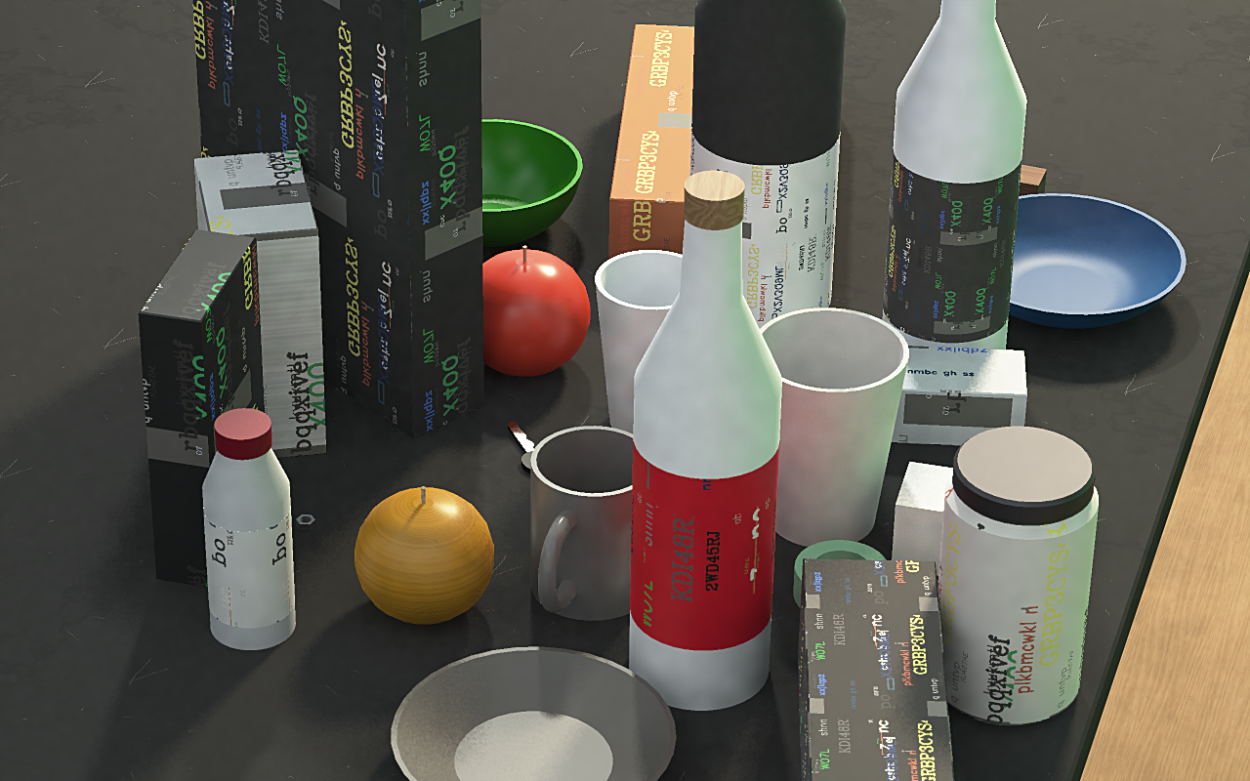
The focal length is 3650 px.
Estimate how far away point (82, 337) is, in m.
2.248
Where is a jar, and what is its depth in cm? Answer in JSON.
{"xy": [1016, 573], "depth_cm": 187.8}
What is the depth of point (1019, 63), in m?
2.565
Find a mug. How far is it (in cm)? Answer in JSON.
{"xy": [582, 522], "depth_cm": 197.7}
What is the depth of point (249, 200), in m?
2.086
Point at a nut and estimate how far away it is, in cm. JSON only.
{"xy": [306, 522], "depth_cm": 208.6}
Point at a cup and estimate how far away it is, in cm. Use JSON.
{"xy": [834, 419], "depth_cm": 201.2}
